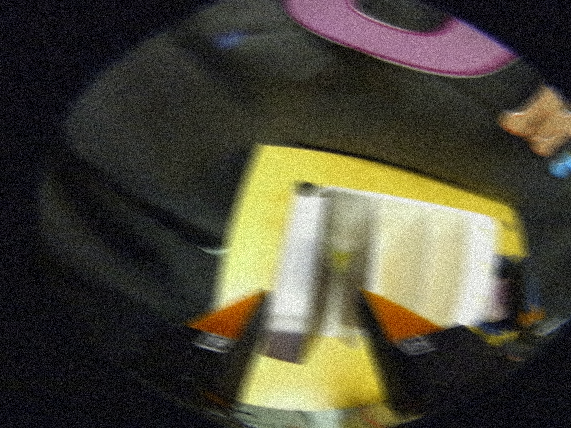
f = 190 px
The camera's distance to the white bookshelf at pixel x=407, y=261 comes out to 240 mm.
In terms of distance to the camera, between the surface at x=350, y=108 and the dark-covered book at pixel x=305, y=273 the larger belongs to the surface at x=350, y=108.
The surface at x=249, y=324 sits 93 mm from the camera.
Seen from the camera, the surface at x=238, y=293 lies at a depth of 329 mm.
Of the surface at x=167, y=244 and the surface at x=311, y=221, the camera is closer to the surface at x=311, y=221.
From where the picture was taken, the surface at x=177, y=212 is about 476 mm away.
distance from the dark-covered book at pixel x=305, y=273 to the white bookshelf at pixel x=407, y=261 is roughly 205 mm
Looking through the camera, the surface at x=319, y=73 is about 202 mm away.
